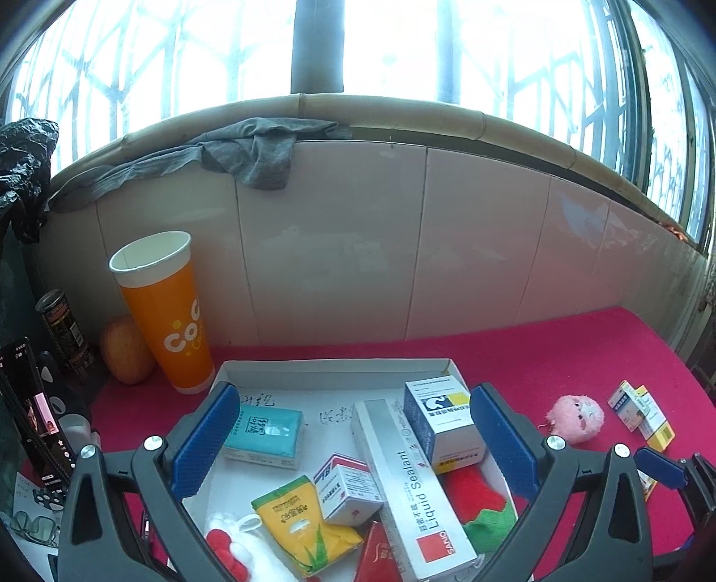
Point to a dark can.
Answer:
(63, 331)

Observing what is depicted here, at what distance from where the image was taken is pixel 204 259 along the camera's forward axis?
27.2 cm

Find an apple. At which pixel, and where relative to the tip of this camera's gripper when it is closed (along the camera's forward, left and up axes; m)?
(125, 358), offset (0.100, 0.261, -0.027)

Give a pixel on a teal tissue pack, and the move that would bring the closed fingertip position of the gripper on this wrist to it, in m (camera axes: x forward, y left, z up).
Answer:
[264, 432], offset (0.080, 0.077, -0.076)

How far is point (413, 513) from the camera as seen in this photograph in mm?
140

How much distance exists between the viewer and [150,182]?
0.212 meters

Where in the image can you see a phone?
(31, 412)

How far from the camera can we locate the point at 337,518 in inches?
5.79

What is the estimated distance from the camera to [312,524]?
0.147m

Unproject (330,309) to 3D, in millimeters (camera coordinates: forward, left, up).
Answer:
(332, 29, -6)

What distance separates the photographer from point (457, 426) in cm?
17.7

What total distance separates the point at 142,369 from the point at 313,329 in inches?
8.92

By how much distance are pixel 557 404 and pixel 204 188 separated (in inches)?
17.52

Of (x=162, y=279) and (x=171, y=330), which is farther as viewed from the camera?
(x=171, y=330)

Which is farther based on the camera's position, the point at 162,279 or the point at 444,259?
the point at 444,259

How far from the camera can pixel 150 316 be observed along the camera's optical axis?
0.642 feet

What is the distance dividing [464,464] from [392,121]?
1.130 feet

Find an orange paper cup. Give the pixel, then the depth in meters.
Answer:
[166, 309], 0.201 meters

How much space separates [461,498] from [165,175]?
39.7 centimetres

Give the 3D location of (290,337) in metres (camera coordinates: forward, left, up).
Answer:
(0.345, 0.082, -0.043)

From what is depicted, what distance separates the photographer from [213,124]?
0.213m

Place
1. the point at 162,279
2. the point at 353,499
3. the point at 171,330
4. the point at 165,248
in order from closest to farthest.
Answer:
the point at 353,499 < the point at 162,279 < the point at 171,330 < the point at 165,248

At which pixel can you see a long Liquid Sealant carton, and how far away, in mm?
(412, 488), 160 mm
